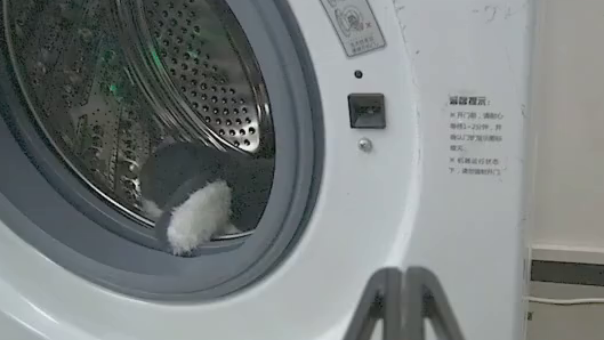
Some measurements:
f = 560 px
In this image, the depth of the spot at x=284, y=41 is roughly 13.8 inches.
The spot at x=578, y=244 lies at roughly 33.7 inches from the camera.
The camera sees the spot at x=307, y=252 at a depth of 16.2 inches.
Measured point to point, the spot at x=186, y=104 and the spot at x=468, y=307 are 16.0 inches apart.
